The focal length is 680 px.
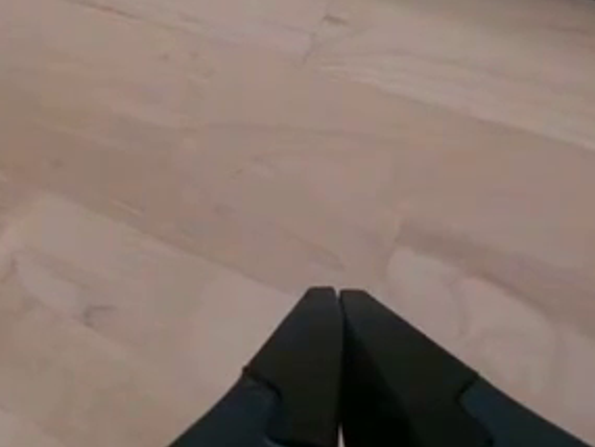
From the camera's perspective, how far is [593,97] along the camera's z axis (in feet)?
0.87

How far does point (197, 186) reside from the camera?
0.977ft

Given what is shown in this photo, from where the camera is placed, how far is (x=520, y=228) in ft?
0.85

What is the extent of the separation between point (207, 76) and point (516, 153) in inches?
5.56

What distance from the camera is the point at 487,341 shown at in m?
0.25

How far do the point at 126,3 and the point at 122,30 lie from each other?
1.5cm

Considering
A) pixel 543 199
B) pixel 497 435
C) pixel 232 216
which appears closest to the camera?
pixel 497 435

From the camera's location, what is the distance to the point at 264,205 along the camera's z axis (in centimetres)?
28.8

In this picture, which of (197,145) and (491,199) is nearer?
(491,199)

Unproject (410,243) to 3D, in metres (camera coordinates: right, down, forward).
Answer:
(0.044, 0.008, 0.269)

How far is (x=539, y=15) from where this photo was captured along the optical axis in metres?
0.28

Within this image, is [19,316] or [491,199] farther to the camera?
[19,316]

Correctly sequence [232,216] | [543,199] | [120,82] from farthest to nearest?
[120,82] > [232,216] > [543,199]

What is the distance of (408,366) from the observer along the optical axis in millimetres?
78

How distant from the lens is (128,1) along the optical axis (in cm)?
33.3

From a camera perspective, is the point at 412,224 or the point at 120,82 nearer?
the point at 412,224

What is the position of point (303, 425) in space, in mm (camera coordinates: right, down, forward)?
(1, 19, 63)

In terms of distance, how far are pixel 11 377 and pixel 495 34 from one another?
256 millimetres

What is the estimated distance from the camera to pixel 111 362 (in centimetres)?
28.7

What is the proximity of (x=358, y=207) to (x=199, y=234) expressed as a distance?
0.228 ft

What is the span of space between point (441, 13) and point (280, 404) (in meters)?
0.26

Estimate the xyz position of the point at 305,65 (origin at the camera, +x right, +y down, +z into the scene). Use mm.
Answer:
(4, -71, 300)

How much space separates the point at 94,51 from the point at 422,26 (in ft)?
0.53
